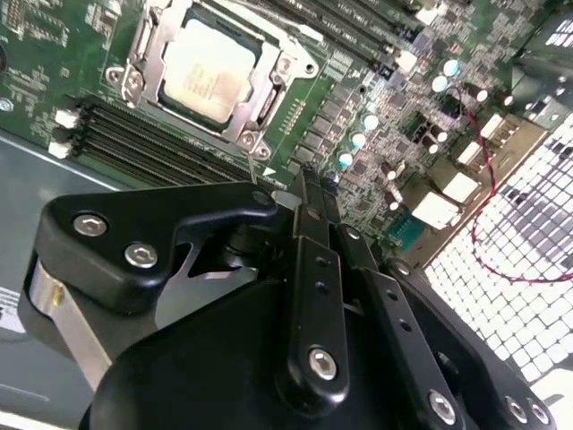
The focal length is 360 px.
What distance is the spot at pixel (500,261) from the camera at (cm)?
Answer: Around 16.9 centimeters.
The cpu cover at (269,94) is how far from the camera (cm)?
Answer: Around 19.7 centimeters.
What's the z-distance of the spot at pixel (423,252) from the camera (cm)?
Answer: Around 22.3 centimeters.
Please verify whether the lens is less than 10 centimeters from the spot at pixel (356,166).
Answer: No.
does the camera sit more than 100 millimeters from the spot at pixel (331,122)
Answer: Yes.
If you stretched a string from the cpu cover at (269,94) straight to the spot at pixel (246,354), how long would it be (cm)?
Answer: Around 16.0 centimeters.
